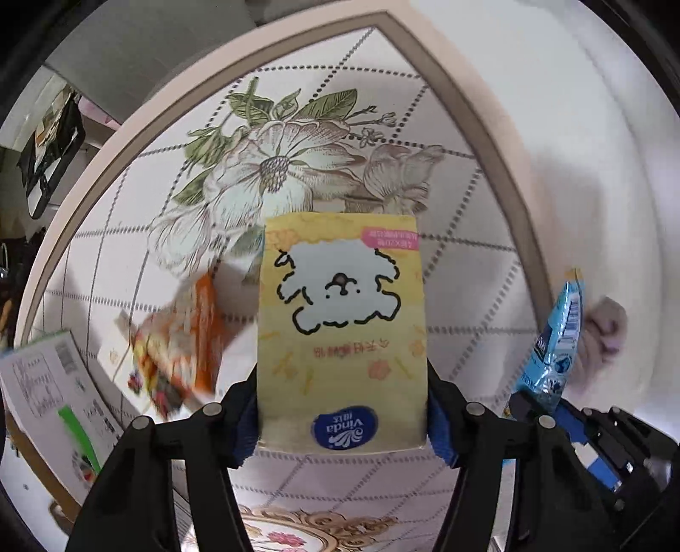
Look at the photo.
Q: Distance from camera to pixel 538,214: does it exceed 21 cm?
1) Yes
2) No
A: 2
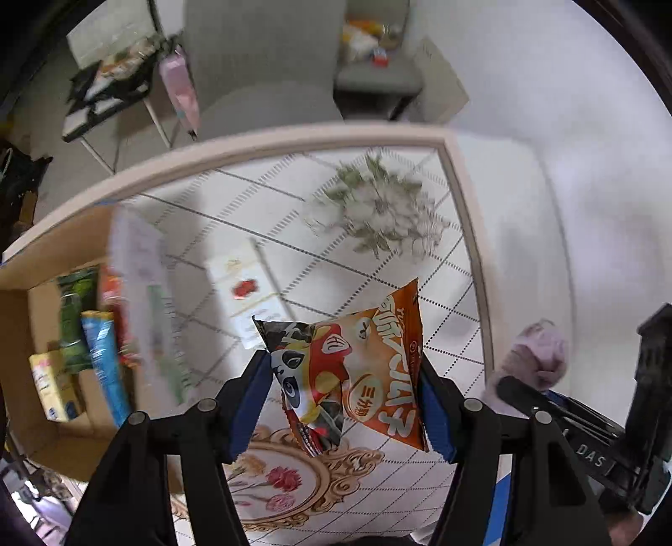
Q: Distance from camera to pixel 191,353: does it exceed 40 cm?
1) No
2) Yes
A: 1
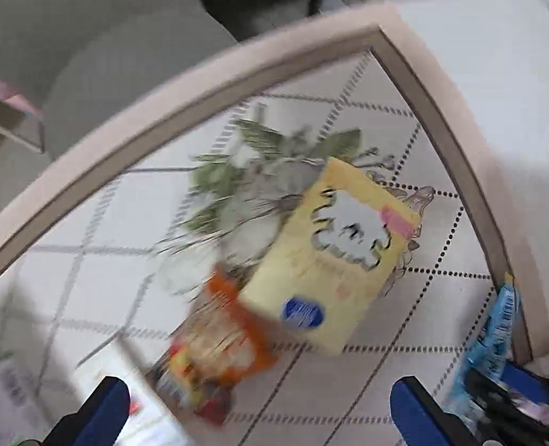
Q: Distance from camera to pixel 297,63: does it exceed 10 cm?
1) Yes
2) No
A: 1
